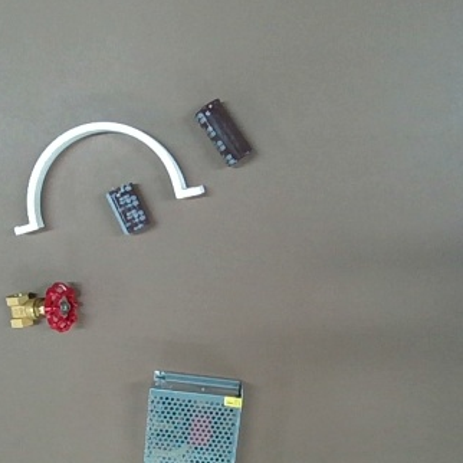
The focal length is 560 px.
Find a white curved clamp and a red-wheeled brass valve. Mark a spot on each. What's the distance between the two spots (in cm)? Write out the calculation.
White curved clamp: pixel (92, 128), depth ≈ 55.3 cm
Red-wheeled brass valve: pixel (56, 308), depth ≈ 57.4 cm
Gap across the image ≈ 18.4 cm
Depth gap = 57.4 - 55.3 = 2.1 cm
Straight-line distance = √(gap across the image² + depth gap²) = √(18.4² + 2.1²) = 18.5 cm
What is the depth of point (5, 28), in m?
0.557
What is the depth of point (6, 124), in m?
0.577
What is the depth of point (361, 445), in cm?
62.6
